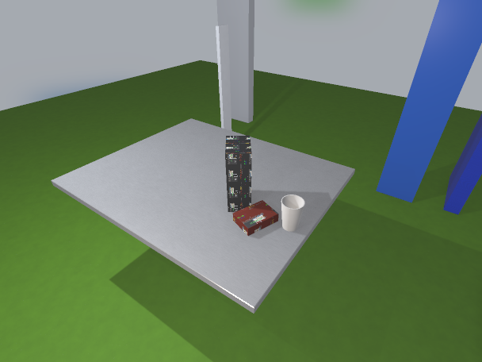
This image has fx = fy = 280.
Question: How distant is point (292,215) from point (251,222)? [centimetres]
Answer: 14.5 centimeters

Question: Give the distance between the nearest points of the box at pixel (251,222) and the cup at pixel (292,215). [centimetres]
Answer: 1.7 centimeters

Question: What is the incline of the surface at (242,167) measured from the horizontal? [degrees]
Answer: 90 degrees

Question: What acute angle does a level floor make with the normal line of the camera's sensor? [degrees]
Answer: 34 degrees

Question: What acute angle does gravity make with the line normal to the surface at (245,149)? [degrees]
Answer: 1 degree

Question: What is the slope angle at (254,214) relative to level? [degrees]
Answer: 0 degrees

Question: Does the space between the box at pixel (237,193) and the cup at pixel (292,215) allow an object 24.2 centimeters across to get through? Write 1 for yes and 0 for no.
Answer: 0

